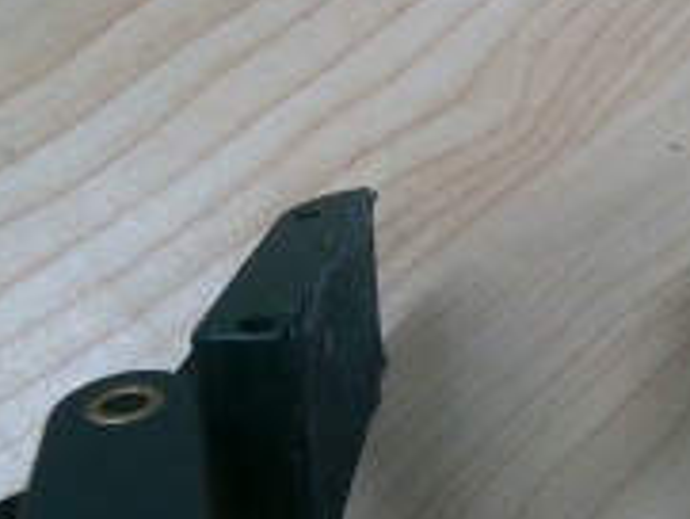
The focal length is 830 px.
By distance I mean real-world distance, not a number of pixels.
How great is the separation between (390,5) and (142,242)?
0.055 meters

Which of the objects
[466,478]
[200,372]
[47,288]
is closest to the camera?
[200,372]

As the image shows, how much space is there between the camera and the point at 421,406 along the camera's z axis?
0.106 metres

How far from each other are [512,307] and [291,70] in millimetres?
53

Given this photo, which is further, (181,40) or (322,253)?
(181,40)

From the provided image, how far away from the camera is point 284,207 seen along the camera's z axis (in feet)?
0.410

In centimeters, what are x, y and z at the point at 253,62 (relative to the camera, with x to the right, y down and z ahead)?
(-1.4, -3.1, 13.7)

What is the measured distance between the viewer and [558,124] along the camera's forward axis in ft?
0.403

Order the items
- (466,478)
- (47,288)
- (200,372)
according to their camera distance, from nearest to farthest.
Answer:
(200,372), (466,478), (47,288)

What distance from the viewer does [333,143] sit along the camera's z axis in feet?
0.420

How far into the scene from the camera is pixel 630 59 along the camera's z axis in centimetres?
12.6

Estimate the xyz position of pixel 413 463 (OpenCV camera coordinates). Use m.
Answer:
(0.009, 0.025, 0.103)

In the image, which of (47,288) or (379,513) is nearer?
(379,513)

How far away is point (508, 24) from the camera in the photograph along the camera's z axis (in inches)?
5.24

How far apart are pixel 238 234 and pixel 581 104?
5.5 centimetres

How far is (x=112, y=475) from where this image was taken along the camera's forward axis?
66mm

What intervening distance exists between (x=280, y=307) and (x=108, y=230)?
0.059 m

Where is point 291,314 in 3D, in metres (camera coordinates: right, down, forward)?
(-0.004, 0.005, 0.075)

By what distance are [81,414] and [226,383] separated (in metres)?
0.012

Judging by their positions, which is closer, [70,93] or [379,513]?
[379,513]

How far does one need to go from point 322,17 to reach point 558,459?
0.081 meters

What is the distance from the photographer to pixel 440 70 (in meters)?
0.131

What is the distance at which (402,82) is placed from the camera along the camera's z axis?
131 mm
